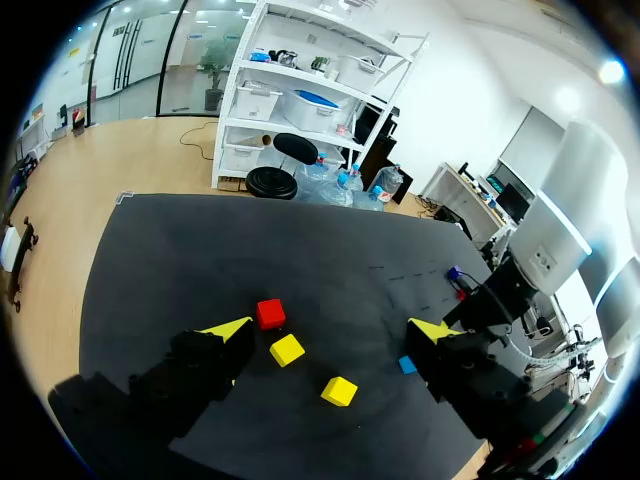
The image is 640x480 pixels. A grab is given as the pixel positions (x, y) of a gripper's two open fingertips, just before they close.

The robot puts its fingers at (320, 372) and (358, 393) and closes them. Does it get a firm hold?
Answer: Yes

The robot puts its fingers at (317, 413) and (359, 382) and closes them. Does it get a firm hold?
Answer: Yes

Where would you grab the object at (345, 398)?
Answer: [[326, 411], [343, 374]]

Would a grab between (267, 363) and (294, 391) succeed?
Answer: No

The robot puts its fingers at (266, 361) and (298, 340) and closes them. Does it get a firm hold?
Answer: Yes

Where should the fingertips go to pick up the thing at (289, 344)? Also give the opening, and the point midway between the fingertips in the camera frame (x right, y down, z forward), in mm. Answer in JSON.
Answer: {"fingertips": [[267, 363], [300, 342]], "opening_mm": 55, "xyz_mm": [-57, 138, 239]}

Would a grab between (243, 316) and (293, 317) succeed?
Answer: Yes

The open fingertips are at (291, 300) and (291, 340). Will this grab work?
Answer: No

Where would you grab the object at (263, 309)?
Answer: [[249, 321], [286, 314]]

